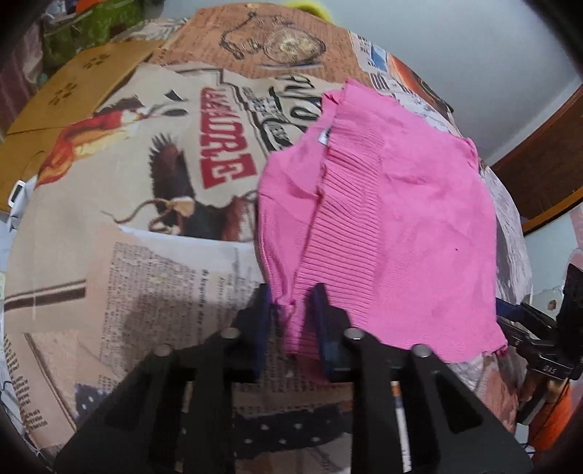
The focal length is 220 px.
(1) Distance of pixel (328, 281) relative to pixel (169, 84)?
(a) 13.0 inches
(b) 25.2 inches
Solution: (a)
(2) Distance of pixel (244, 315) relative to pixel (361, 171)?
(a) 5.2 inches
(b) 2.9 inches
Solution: (a)
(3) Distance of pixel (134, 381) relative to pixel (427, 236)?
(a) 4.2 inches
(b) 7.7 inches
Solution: (b)
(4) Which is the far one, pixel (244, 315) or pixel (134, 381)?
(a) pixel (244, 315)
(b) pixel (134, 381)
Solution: (a)
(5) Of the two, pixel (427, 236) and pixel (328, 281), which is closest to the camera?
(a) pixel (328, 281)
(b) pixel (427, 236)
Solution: (a)
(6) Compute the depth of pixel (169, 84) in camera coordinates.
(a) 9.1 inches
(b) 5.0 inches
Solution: (a)
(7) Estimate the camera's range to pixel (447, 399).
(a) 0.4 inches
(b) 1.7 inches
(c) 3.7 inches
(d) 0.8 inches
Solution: (b)
